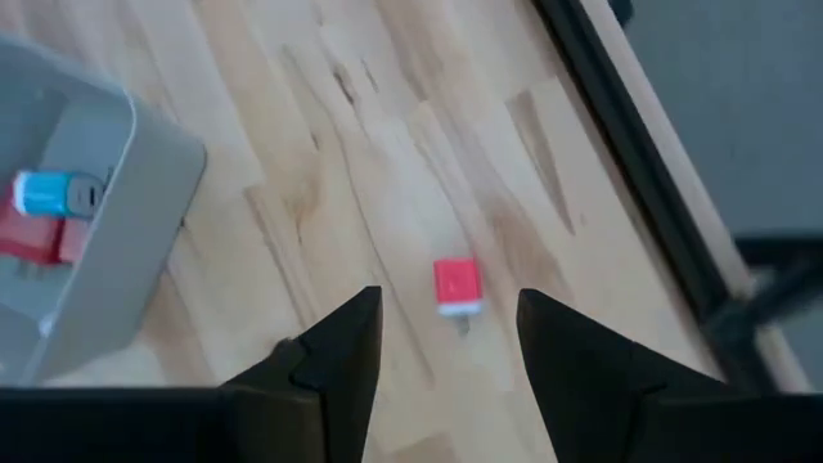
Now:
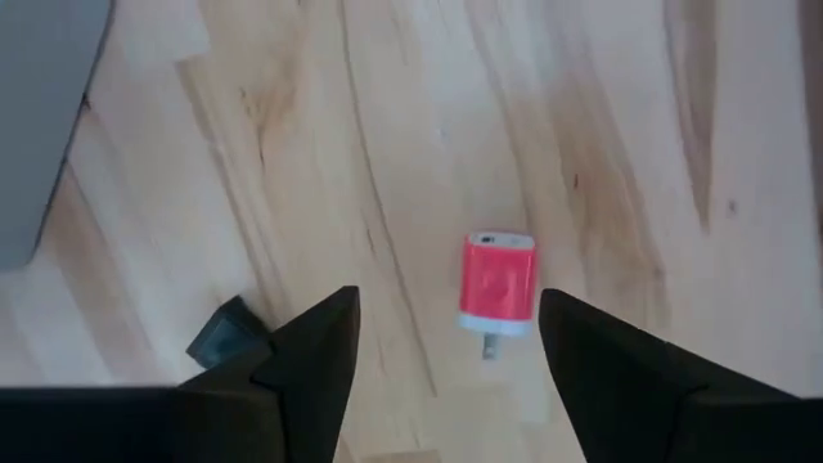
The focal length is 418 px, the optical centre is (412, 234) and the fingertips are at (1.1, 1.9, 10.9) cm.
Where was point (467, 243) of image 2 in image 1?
[435, 263]
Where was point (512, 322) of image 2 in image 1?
[472, 301]
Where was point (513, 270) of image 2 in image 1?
[465, 270]
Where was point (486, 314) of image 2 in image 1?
[455, 301]
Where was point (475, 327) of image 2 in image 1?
[449, 312]
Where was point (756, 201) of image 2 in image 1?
[594, 212]
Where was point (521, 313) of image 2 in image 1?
[475, 294]
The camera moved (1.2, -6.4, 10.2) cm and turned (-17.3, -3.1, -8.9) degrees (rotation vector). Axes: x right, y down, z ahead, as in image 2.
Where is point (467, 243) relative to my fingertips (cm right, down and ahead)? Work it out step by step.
Same point in image 1: (435, 263)
Lens distortion: small
With the camera's turn undone = (435, 263) rotated by (17.3, 3.1, 8.9) degrees = (464, 140)
Parallax in y = 140 − 243 = -103 px
Pixels from centre = 140 − 234 = -94 px
Depth = (focal length × move down − pixels from centre × move ahead) ÷ parallax = (418 × (-6.4) − (-94) × 10.2) ÷ (-103) = (-2675.2 − (-958.8)) ÷ (-103) = -1716.4 ÷ (-103) = 16.7 cm
Right of the camera = (x − centre x) × depth ÷ focal length = (467 − 412) × 16.7 ÷ 418 = 2.2 cm
Down from the camera = (y − centre y) × depth ÷ focal length = (243 − 234) × 16.7 ÷ 418 = 0.4 cm
From the fingertips = (right, down, depth) − fingertips = (2.2, 0.4, 16.7) − (1.1, 1.9, 10.9) = (1.1, -1.5, 5.8) cm
Is that point where the fingertips would close? no
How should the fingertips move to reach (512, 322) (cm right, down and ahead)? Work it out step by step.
Same point in image 1: (472, 301)
Lens distortion: small
With the camera's turn undone = (472, 301) rotated by (17.3, 3.1, 8.9) degrees = (494, 185)
Parallax in y = 185 − 322 = -137 px
Pixels from centre = 185 − 234 = -49 px
Depth = (focal length × move down − pixels from centre × move ahead) ÷ parallax = (418 × (-6.4) − (-49) × 10.2) ÷ (-137) = (-2675.2 − (-499.8)) ÷ (-137) = -2175.4 ÷ (-137) = 15.9 cm
Right of the camera = (x − centre x) × depth ÷ focal length = (512 − 412) × 15.9 ÷ 418 = 3.8 cm
Down from the camera = (y − centre y) × depth ÷ focal length = (322 − 234) × 15.9 ÷ 418 = 3.3 cm
From the fingertips = (right, down, depth) − fingertips = (3.8, 3.3, 15.9) − (1.1, 1.9, 10.9) = (2.7, 1.4, 5.0) cm
Is that point where the fingertips would close? no
